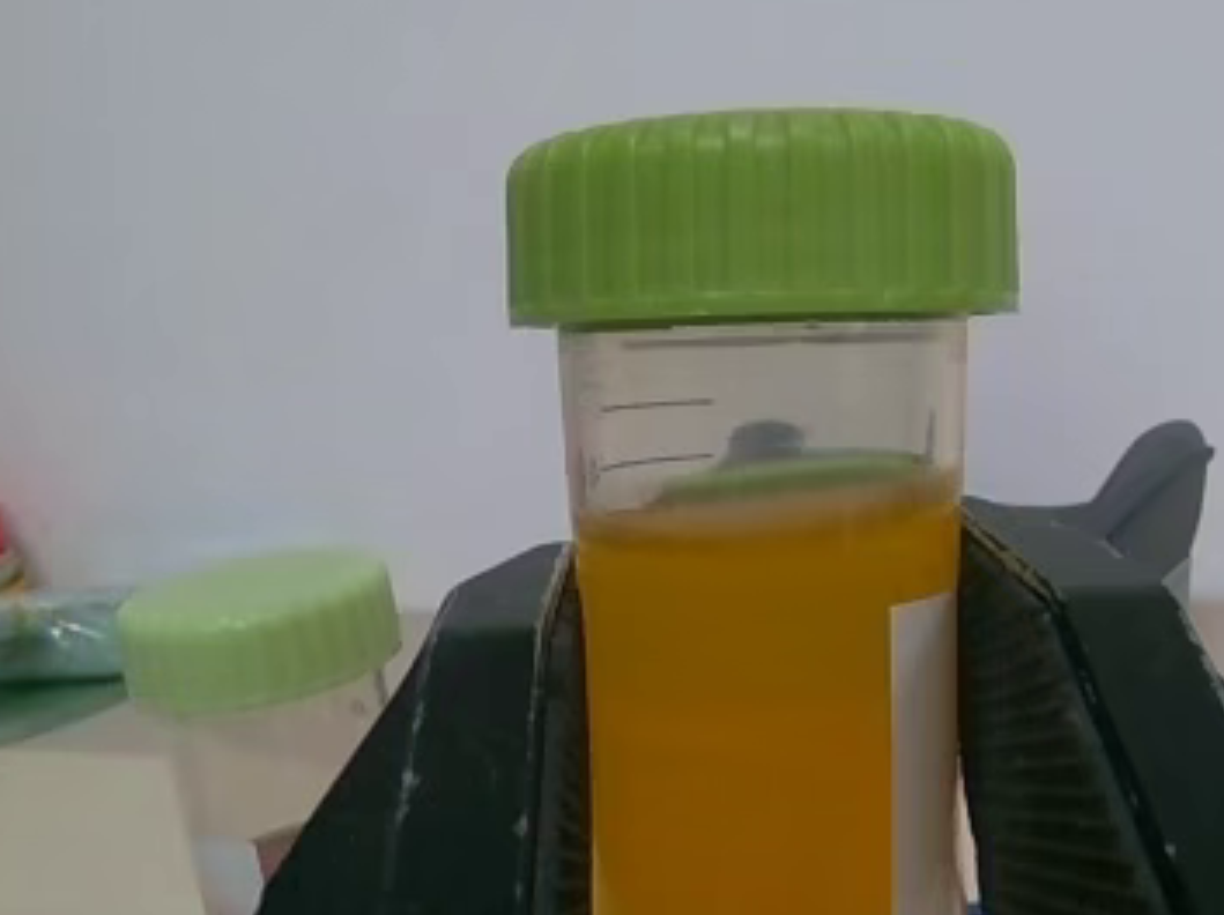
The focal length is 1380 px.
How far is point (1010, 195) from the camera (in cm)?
8.6
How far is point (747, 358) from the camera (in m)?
0.08
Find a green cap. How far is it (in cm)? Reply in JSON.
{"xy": [740, 209], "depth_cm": 7.7}
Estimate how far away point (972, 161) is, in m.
0.08
